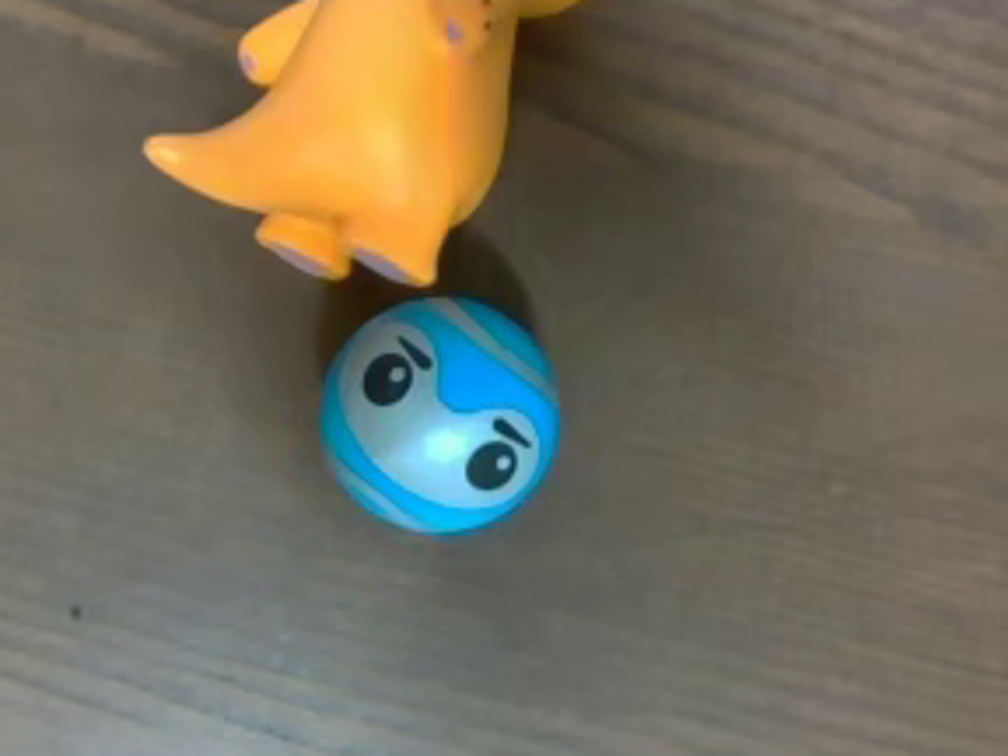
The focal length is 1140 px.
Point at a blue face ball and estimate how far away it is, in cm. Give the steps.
Location: (435, 383)
Opposite edges: (323, 414), (554, 414)
Size in pixels = 554 - 323 = 231 px
True size ≈ 5.4 cm
Distance from the camera = focal length × true size / size in pixels = 1140 × 5.4 / 231 = 26.6 cm
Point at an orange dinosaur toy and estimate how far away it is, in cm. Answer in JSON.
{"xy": [358, 155], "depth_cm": 26.5}
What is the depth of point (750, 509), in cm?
32.3
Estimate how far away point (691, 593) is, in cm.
31.9
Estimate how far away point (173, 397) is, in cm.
31.2
